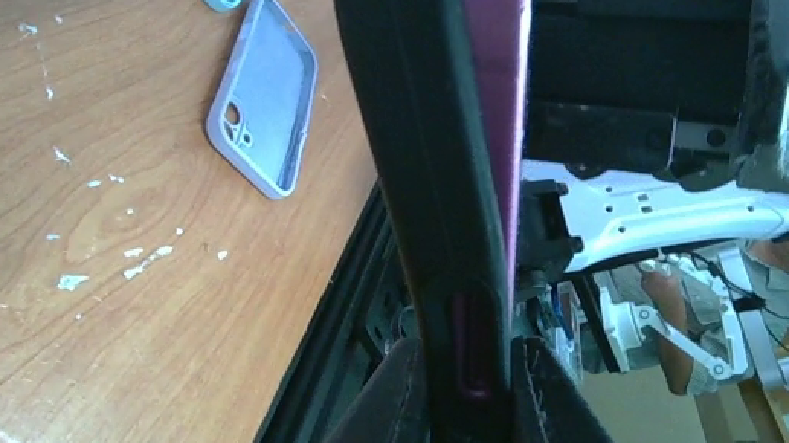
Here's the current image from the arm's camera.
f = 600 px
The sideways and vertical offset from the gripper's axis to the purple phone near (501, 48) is 0.1 inches to the right and 2.2 inches up.
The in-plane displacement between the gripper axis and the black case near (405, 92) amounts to 0.3 inches to the left and 2.1 inches up.
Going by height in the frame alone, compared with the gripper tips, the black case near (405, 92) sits higher.
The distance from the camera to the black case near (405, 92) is 2.3 inches.
